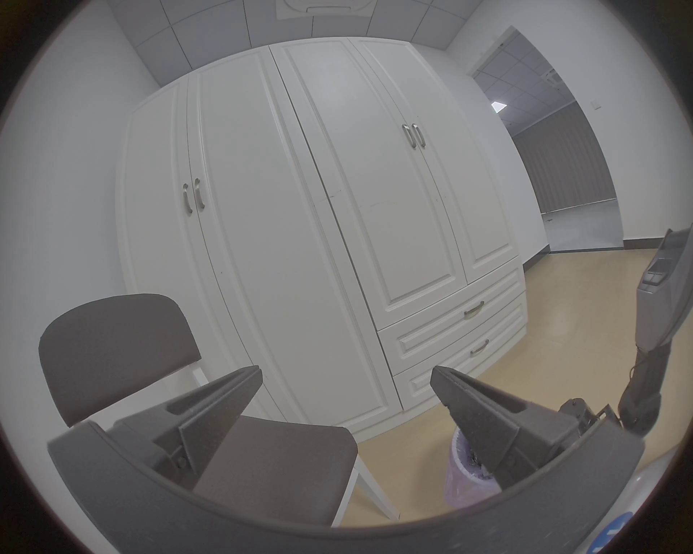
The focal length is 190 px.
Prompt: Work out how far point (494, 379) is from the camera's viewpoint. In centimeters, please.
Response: Maybe 61.4 centimeters.

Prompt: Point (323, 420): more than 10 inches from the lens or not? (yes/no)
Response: Yes.

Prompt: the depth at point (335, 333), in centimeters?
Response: Looks like 55.4 centimeters.

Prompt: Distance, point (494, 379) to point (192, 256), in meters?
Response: It's about 1.231 meters.

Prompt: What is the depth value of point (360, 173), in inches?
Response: About 21.7 inches from the camera.

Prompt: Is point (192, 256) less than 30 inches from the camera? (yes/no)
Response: Yes.

